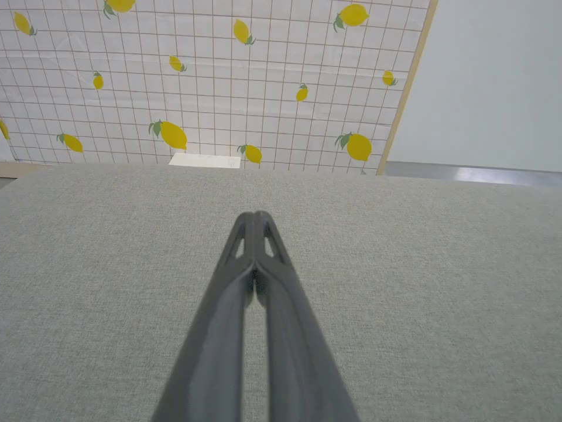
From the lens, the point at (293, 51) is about 0.767 m away.
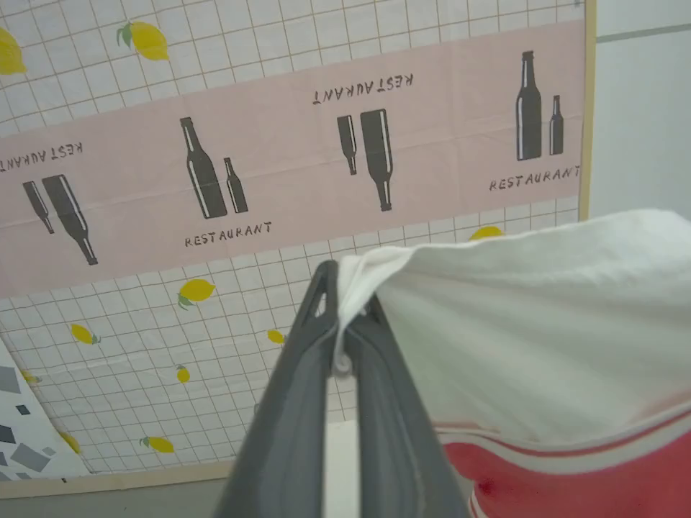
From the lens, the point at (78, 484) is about 0.928 m away.
